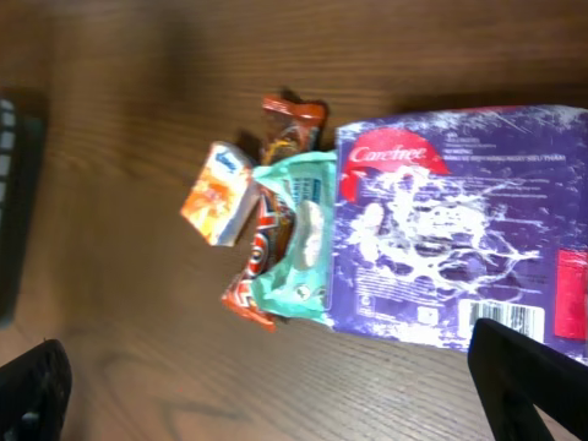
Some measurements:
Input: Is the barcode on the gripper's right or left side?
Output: right
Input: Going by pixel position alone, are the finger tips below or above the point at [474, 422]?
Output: above
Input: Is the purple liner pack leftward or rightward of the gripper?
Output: right
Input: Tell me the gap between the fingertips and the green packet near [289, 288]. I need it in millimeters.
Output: 166
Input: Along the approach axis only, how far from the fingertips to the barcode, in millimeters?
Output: 68
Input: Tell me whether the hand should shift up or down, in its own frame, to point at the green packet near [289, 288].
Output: down
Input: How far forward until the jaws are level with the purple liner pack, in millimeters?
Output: 99
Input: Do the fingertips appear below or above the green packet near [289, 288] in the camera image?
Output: below
